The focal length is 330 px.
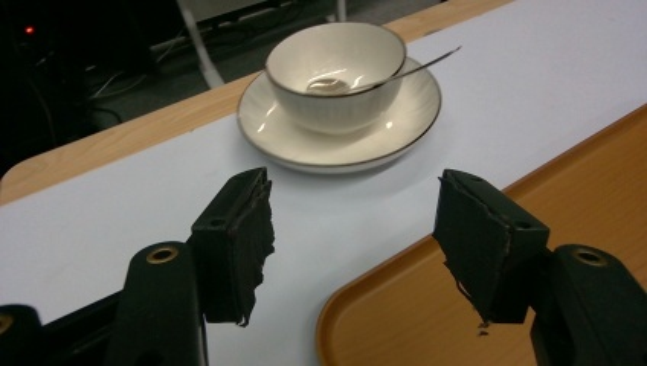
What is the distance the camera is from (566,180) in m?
0.247

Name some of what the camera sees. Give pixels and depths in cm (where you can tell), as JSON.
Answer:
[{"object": "bowl", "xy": [336, 64], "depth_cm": 31.2}, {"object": "spoon", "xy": [438, 58]}]

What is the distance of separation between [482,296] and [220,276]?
62mm

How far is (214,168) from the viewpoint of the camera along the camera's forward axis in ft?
0.984

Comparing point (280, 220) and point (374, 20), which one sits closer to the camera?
point (280, 220)

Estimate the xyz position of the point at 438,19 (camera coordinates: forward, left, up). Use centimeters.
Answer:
(47.5, -16.6, 23.7)

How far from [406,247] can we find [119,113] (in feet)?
5.404

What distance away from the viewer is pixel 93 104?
1552 mm

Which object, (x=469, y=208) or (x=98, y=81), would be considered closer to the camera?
(x=469, y=208)

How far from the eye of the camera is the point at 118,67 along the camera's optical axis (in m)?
1.571

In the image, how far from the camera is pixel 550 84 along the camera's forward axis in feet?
1.079

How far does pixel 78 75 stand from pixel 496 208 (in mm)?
2009

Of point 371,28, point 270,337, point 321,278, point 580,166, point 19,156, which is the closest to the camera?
point 270,337

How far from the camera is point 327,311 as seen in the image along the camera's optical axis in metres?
0.192

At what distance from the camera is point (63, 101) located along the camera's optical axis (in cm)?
116.3

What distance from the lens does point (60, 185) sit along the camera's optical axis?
12.10 inches

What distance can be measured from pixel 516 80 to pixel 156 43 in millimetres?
1873

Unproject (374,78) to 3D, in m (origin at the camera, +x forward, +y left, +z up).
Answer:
(0.300, -0.046, 0.095)
